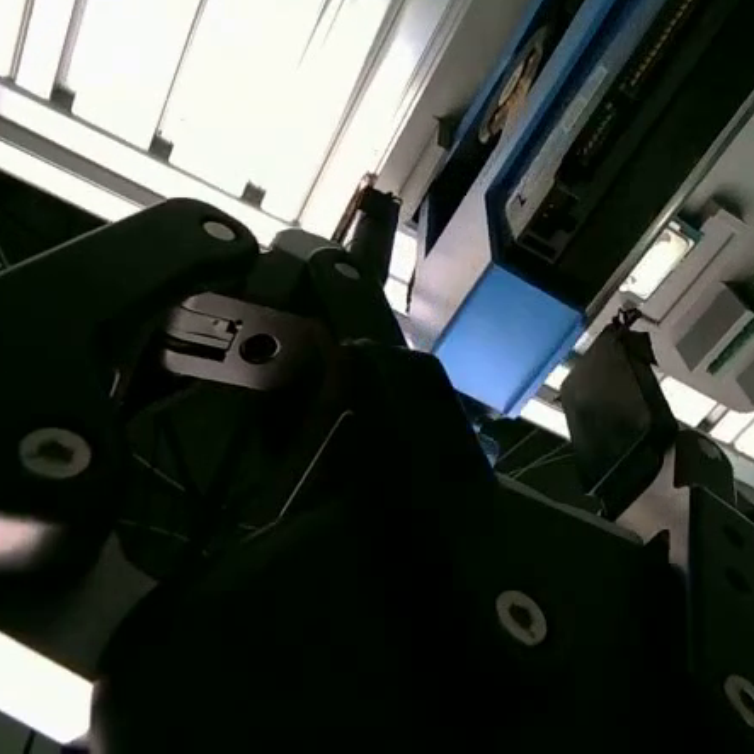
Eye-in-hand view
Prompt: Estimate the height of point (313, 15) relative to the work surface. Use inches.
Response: ~0.0 inches

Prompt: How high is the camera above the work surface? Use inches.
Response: ~10.5 inches

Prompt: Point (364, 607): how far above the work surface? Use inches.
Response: ~8.7 inches

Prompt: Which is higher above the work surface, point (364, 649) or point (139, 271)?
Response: point (364, 649)

